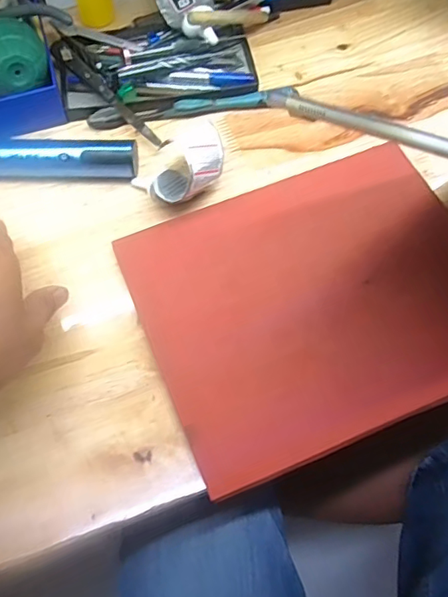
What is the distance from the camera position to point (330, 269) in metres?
0.375

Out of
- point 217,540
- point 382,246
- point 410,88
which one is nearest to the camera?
point 382,246

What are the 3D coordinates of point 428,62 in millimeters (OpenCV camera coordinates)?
(186, -216, 474)

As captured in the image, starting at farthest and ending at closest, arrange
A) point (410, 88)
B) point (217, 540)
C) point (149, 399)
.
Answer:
1. point (410, 88)
2. point (217, 540)
3. point (149, 399)

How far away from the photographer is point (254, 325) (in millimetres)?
362

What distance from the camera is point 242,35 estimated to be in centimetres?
47.1

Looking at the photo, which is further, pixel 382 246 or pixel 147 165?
pixel 147 165

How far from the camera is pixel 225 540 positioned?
412 mm

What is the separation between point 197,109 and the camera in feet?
1.427

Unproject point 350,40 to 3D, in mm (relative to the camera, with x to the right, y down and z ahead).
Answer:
(120, -245, 486)

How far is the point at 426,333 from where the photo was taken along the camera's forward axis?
37.0cm

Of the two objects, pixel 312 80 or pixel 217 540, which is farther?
pixel 312 80

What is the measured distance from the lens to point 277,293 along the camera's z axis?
0.371m

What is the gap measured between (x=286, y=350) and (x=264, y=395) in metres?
0.036

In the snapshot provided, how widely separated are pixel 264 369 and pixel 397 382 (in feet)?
0.309

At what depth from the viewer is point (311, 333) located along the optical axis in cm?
36.5

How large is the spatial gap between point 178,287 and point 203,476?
0.419 ft

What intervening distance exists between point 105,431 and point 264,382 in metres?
0.109

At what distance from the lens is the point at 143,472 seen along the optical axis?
1.044ft

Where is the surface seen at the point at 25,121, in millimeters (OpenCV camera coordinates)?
(-168, -150, 417)

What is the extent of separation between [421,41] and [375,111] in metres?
0.096

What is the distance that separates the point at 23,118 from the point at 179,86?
138 mm

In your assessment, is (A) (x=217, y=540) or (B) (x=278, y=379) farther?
(A) (x=217, y=540)
